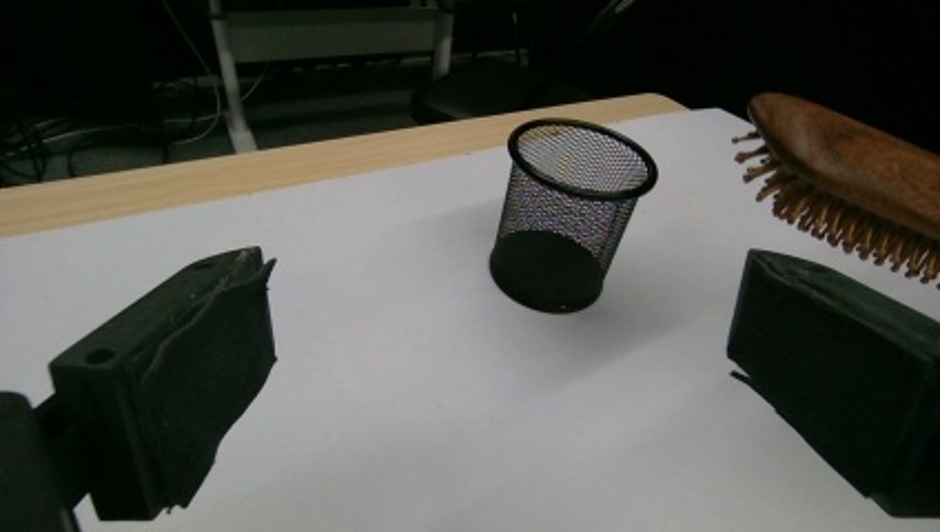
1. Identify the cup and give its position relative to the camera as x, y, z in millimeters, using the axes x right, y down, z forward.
(64, -23, 274)
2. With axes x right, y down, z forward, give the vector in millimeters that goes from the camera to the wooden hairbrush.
(144, -32, 179)
